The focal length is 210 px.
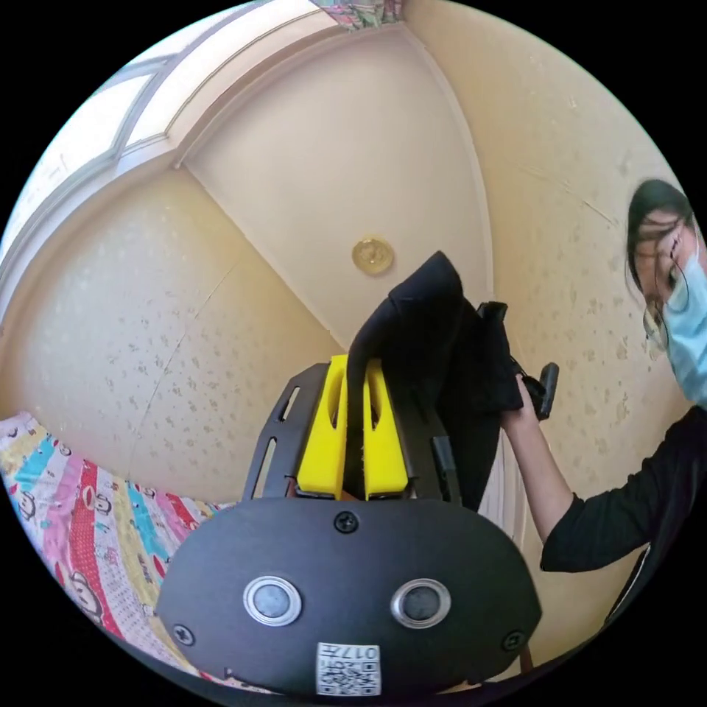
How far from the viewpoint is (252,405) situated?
2076 millimetres

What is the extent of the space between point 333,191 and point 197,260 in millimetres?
1520

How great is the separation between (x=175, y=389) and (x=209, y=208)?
6.673 feet

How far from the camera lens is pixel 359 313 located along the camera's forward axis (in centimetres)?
290.5

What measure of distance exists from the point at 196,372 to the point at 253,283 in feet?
3.98

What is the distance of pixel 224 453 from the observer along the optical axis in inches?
66.78

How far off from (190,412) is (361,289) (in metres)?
2.33

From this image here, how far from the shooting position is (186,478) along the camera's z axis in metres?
1.31

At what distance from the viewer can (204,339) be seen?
168.4cm

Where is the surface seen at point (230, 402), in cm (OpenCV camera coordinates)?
(-124.3, 40.8, 185.6)

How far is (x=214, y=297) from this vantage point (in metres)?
1.79

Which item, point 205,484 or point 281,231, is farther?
point 281,231

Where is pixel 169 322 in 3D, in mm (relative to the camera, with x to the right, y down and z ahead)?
(-1641, -339, 1388)

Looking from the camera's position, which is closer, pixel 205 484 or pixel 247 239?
pixel 205 484

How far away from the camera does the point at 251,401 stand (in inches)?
81.30

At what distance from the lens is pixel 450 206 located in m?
1.61

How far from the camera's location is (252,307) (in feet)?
7.16

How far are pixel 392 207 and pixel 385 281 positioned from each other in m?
0.90

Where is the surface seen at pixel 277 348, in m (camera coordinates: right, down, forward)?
(-0.945, -0.154, 2.431)

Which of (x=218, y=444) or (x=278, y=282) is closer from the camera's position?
(x=218, y=444)

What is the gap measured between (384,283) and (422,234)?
0.75 metres
